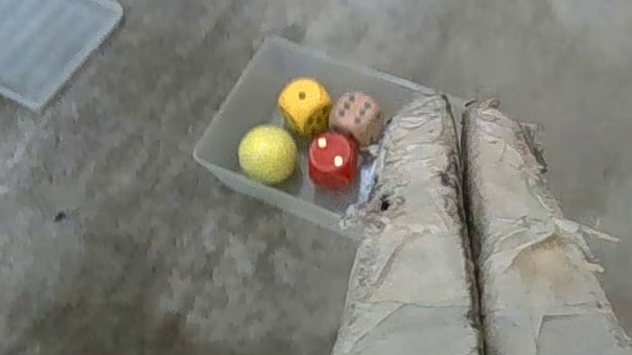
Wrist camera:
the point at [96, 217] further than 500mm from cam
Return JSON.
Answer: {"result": true}
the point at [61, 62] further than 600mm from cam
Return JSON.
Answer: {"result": true}
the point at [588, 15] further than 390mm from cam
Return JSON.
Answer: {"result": true}
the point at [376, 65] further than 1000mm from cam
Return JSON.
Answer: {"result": false}
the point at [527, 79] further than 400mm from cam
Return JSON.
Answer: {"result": true}
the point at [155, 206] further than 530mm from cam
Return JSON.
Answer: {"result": true}
